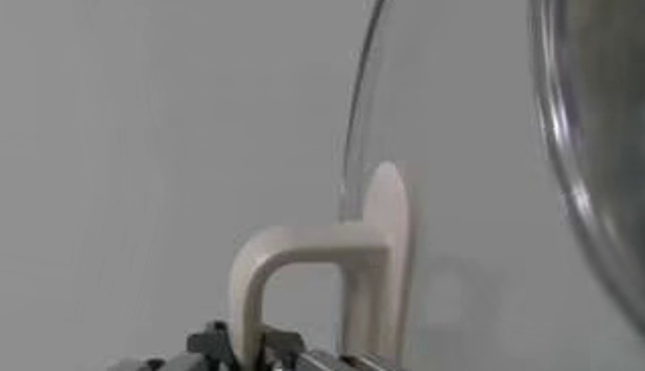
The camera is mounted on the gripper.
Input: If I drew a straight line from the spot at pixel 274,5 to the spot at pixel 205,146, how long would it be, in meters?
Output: The distance from the spot at pixel 274,5 to the spot at pixel 205,146 is 0.122 m.
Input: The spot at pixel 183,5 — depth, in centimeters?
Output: From the lens, the spot at pixel 183,5 is about 50.4 cm away.
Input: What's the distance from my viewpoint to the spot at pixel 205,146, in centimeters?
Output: From the viewpoint of this photo, the spot at pixel 205,146 is 52.8 cm away.
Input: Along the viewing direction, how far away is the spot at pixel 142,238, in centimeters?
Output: The camera sees the spot at pixel 142,238 at a depth of 53.9 cm.
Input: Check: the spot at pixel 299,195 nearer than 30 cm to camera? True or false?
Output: false
